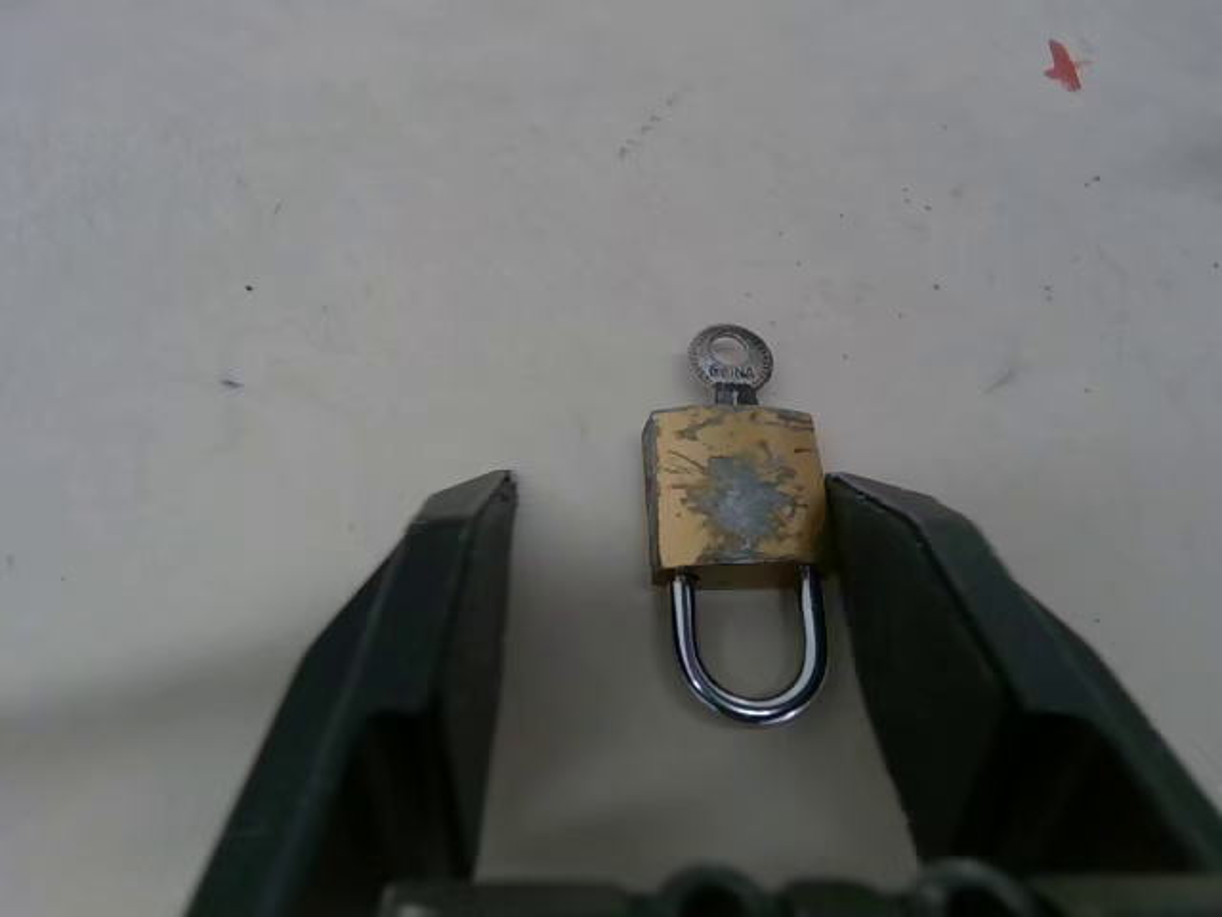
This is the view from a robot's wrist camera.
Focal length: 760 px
[request] Width of the brass padlock please.
[reply] 22 millimeters
